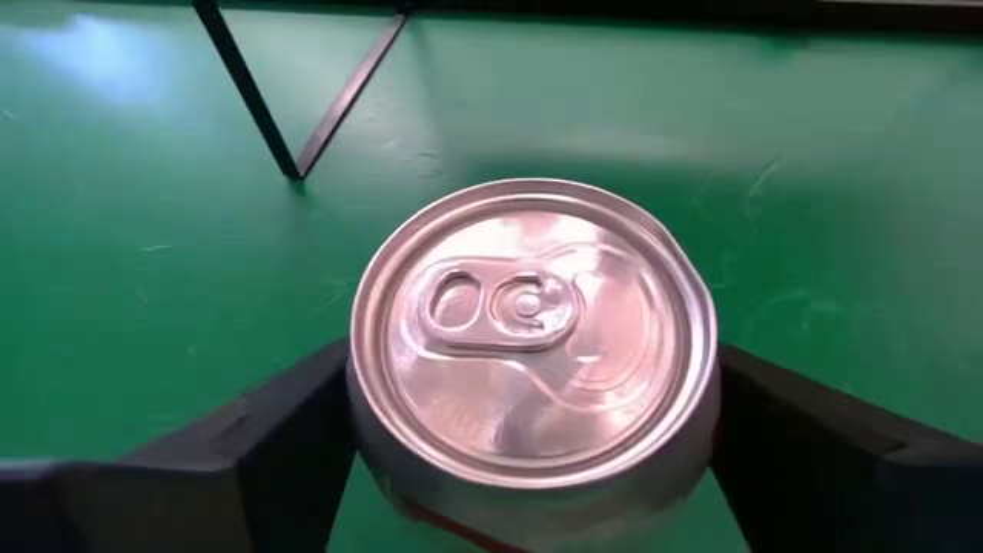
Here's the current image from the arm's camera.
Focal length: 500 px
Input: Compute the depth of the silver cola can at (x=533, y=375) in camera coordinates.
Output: 3.0 inches
